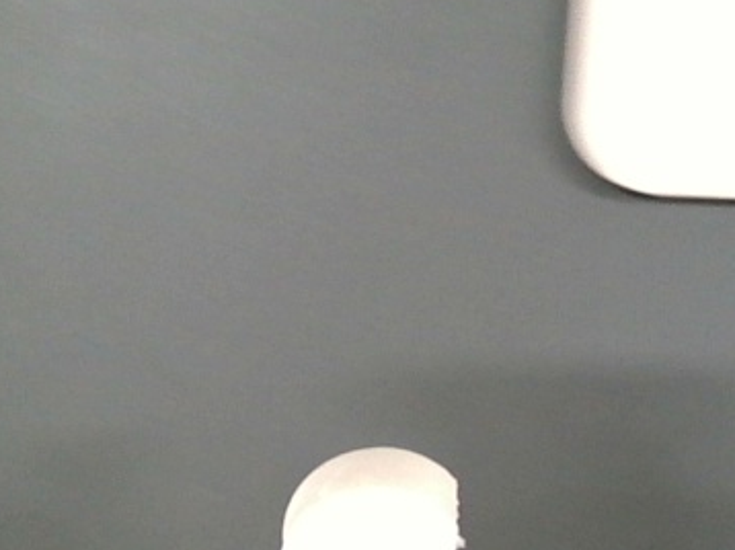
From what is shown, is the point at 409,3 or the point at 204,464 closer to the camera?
the point at 409,3

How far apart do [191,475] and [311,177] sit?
0.144 m

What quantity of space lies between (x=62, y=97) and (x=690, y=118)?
0.855 ft

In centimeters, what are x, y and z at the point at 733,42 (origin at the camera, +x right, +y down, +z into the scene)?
(15.3, -9.7, 33.4)

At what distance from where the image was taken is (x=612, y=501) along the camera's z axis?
1.183 feet

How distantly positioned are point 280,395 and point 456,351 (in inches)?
3.19

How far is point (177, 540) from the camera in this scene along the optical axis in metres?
0.363

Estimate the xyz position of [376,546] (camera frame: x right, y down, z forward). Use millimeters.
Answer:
(2, 50, 143)

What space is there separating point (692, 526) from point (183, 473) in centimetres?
24.1

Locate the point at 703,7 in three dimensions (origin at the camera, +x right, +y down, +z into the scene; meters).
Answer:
(0.138, -0.110, 0.332)

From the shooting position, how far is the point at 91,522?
0.362 m

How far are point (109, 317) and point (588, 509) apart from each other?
235 mm

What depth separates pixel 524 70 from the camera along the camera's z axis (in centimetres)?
33.8

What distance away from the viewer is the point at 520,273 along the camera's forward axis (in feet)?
1.143

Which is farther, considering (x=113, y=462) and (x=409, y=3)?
(x=113, y=462)

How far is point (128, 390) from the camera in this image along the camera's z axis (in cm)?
35.5

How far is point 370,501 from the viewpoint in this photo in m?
0.150

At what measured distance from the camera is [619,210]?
34.5 cm

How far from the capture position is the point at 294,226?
1.137ft

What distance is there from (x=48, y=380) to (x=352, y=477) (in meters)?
0.240
